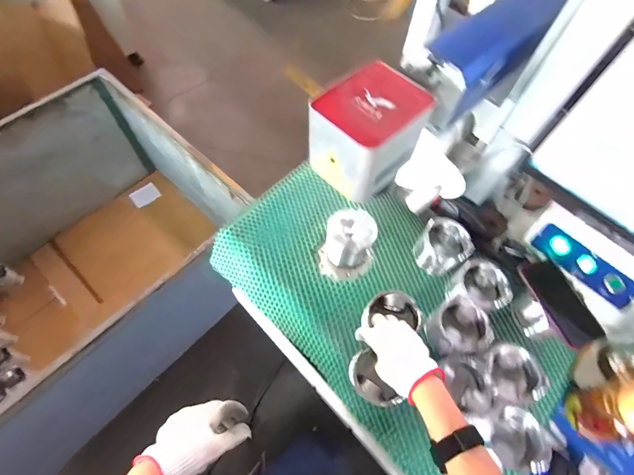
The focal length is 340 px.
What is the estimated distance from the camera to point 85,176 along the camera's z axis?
130.7cm

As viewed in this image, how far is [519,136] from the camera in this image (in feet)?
1.88

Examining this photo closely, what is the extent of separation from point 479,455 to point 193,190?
1.07 meters

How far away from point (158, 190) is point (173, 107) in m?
0.84

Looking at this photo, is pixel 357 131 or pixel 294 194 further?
pixel 294 194

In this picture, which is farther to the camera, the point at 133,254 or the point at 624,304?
the point at 133,254

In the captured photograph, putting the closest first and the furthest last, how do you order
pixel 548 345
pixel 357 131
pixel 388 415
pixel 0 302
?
pixel 357 131 < pixel 388 415 < pixel 548 345 < pixel 0 302

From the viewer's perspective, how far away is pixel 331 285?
704mm

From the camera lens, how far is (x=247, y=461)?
1.26m

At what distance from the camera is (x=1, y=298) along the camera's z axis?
47.38 inches

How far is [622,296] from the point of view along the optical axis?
710mm

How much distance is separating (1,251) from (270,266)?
1.10m

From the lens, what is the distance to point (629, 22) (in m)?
0.40

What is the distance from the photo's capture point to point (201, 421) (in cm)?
47.1

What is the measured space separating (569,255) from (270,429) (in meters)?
1.16

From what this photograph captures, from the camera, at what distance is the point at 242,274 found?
2.414 feet

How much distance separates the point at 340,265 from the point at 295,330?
0.16m

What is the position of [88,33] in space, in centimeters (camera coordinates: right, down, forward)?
(-122.2, -109.2, 183.0)

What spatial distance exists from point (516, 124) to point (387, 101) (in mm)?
310

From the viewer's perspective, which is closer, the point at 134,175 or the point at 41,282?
the point at 41,282

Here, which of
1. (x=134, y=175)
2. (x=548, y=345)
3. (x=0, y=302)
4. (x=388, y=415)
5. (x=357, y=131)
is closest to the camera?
(x=357, y=131)

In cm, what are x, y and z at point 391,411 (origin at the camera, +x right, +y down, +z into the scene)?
(13.3, 31.2, 61.3)

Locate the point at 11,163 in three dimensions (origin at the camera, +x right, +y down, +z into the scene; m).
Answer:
(-0.913, -0.221, 1.022)
